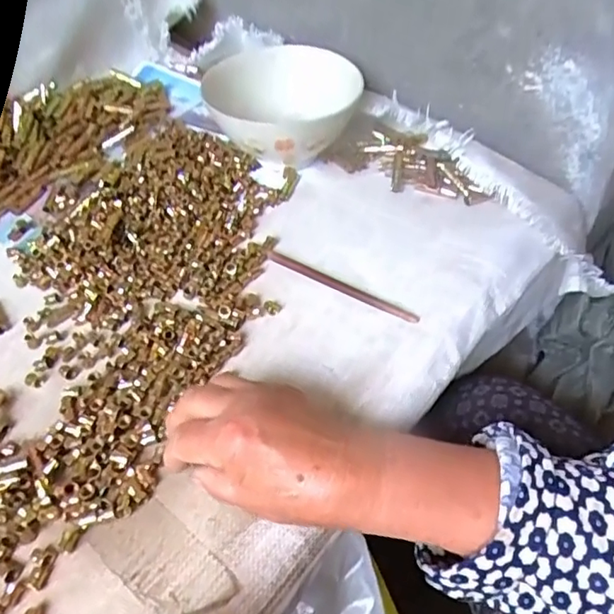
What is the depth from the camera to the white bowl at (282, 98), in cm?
54.7
